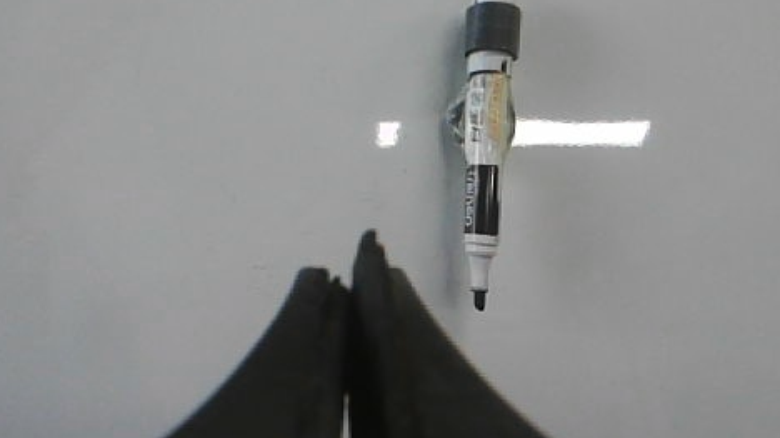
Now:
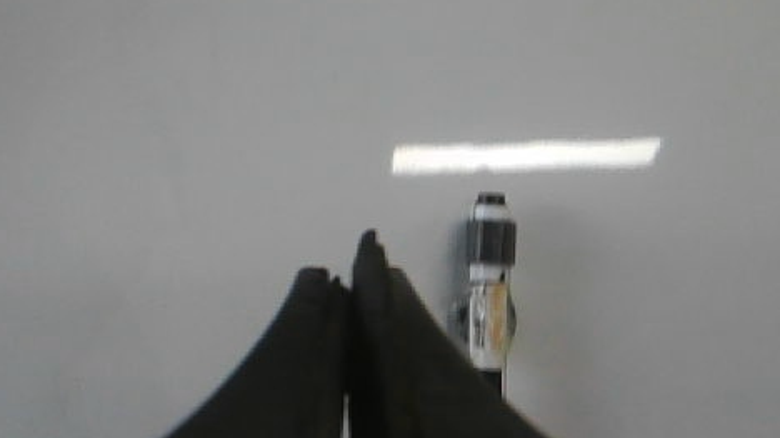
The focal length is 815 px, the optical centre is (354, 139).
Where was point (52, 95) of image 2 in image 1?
out of view
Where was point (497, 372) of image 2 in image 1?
[493, 167]
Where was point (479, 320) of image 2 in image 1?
[476, 115]
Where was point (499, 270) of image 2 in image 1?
[500, 59]
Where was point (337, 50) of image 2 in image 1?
out of view
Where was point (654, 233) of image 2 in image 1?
[667, 42]
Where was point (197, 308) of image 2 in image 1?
[168, 101]
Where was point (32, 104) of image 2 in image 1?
out of view
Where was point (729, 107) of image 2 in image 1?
out of view
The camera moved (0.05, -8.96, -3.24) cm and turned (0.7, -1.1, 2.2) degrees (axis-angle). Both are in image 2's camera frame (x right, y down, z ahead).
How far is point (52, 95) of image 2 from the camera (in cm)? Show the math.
In image 1: out of view, so can't triangulate
Depth: about 39.7 cm
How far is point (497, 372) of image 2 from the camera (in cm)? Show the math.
In image 1: (493, 167)
Lens distortion: small
Corrected for the turn = (493, 167) rotated by (-0.7, 1.1, -2.2) degrees = (510, 171)
Shift in y = 171 - 372 = -201 px
Pixels from centre = 171 - 139 = 32 px
Depth = (focal length * move down - pixels from centre * move ahead) / shift = (815 * (-8.96) - 32 * (-3.24)) / (-201) = (-7302.4 - (-103.68)) / (-201) = -7198.72 / (-201) = 35.8 cm
